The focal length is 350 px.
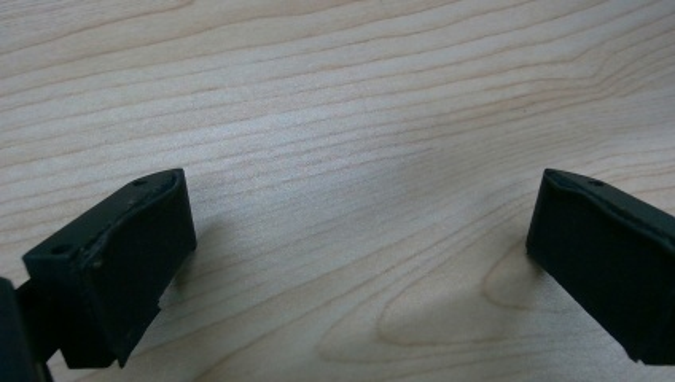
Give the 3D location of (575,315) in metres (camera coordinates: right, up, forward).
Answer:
(0.064, -0.033, 0.092)

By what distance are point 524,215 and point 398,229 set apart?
3.8cm

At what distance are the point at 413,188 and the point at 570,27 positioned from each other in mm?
93

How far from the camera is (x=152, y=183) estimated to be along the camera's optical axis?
0.242 feet

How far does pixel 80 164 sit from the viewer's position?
0.105 metres

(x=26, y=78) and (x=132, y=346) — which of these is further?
(x=26, y=78)

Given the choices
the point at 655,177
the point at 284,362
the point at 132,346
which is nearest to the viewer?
the point at 132,346

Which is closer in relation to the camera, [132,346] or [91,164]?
[132,346]

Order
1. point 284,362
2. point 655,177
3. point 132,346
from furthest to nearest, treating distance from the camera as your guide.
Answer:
1. point 655,177
2. point 284,362
3. point 132,346

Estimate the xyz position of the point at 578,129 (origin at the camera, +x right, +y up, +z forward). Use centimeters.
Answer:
(7.9, 2.0, 11.3)

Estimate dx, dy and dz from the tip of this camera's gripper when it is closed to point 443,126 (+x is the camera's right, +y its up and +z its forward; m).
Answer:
(0.024, 0.023, 0.001)

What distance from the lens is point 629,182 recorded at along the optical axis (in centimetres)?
10.6

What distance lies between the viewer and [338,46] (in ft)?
0.405

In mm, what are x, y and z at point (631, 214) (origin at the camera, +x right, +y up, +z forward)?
(53, -4, 61)

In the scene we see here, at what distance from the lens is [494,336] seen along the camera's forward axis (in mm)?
90

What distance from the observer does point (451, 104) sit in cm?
11.6

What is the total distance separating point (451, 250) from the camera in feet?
0.320

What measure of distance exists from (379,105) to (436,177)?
0.030 m

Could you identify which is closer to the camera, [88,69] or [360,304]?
[360,304]

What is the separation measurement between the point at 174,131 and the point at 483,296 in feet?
0.342

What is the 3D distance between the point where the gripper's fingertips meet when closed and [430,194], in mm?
20

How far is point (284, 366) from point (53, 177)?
8.8 centimetres

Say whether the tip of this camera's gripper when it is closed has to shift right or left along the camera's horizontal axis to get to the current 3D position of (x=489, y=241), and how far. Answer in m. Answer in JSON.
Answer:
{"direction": "right", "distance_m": 0.034}

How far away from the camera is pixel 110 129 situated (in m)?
0.109

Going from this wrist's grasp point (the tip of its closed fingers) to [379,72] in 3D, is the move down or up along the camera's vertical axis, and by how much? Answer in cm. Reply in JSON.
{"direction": "up", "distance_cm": 4.3}

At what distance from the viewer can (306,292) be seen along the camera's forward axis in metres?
0.093

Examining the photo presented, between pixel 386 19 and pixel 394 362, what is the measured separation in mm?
115
